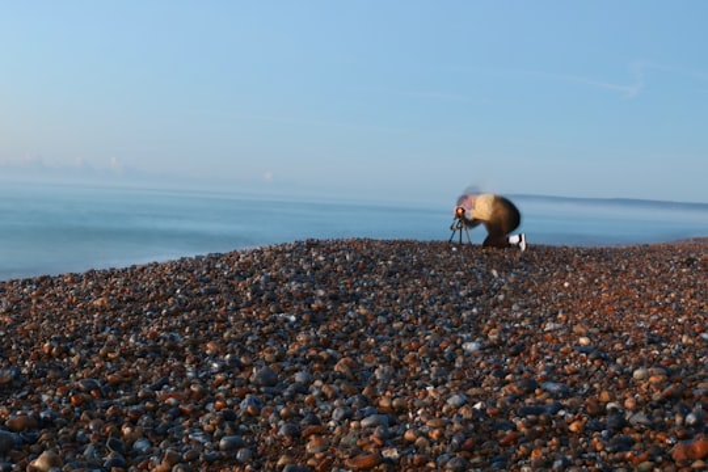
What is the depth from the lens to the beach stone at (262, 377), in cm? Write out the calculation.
Opposite edges: (250, 377), (278, 377)
Real size parallel to the image plane ≈ 28.9 cm
Apparent size = 278 - 250 = 28 px
Focal length ≈ 700 px
Depth = focal length · real size / apparent size = 700 · 28.9 / 28 = 722.5 cm
